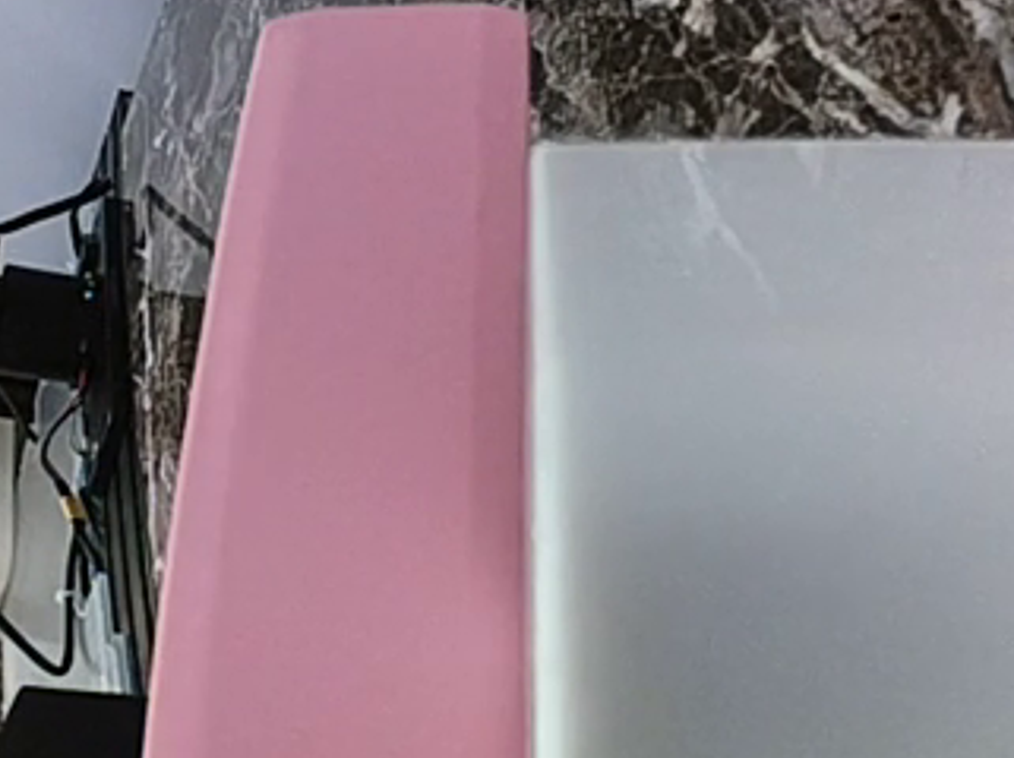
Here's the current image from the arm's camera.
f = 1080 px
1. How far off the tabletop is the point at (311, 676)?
It's 7.7 centimetres up.
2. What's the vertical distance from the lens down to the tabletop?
It's 10.7 centimetres up.
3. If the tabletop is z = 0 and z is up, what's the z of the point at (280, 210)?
It's 7.6 centimetres up.
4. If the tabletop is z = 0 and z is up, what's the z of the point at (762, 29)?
Its height is 0.0 centimetres.
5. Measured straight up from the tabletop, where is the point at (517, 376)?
Its height is 6.0 centimetres.
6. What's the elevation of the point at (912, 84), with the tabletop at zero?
It's 0.0 centimetres up.
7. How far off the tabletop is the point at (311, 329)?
Its height is 7.4 centimetres.
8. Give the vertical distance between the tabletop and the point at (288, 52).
Its height is 7.5 centimetres.
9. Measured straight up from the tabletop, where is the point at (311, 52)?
Its height is 7.3 centimetres.
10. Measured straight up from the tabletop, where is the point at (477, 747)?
It's 6.7 centimetres up.
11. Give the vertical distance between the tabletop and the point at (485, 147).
Its height is 5.8 centimetres.
